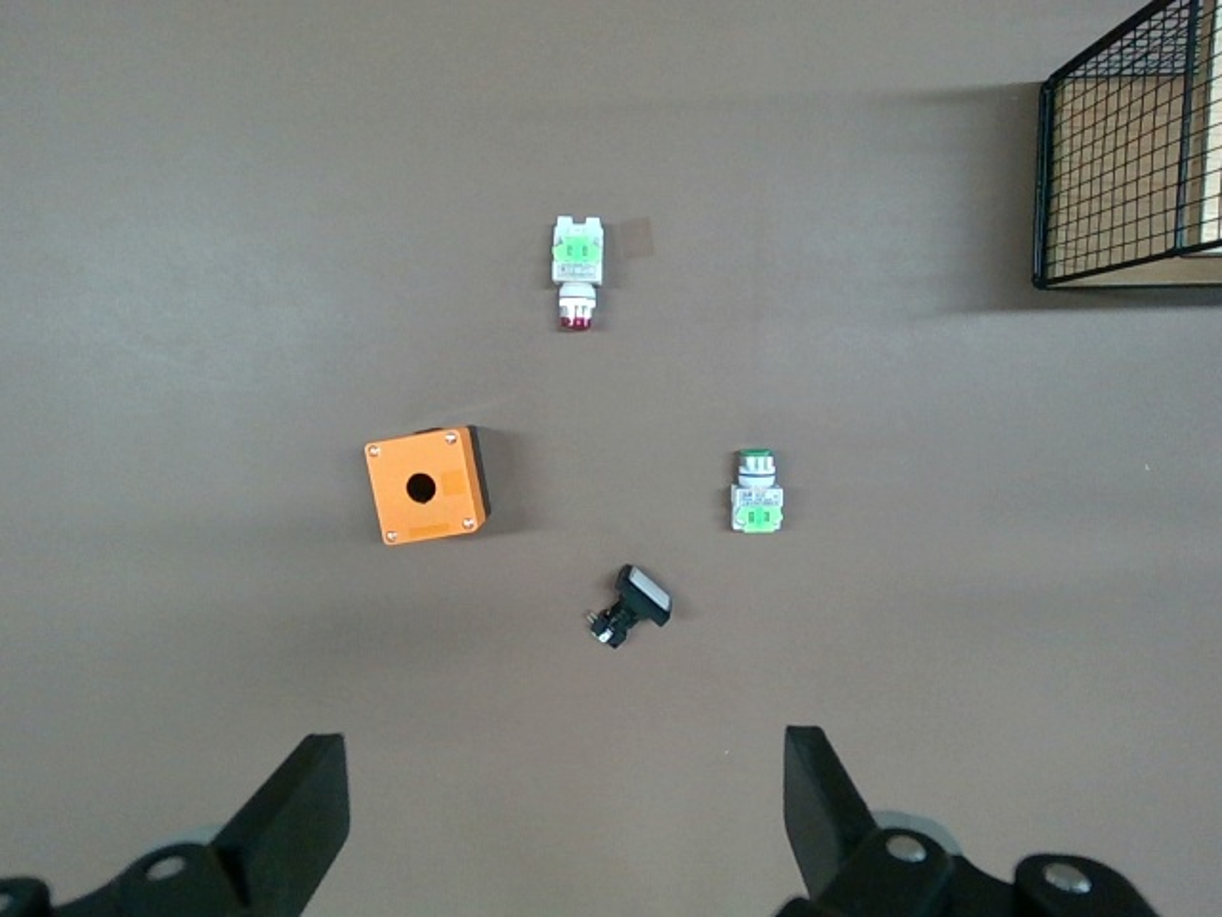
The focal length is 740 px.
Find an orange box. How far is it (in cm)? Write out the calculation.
Pixel: (426, 476)
Endpoints: (375, 494), (481, 476)
Size in pixels = √((481 - 375)² + (494 - 476)²) = 108 px
Physical size ≈ 7.7 cm
Distance from the camera = focal length · physical size / size in pixels = 740 · 7.7 / 108 = 52.8 cm
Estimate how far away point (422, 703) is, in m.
0.623
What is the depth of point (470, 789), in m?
0.633
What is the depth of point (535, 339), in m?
0.587
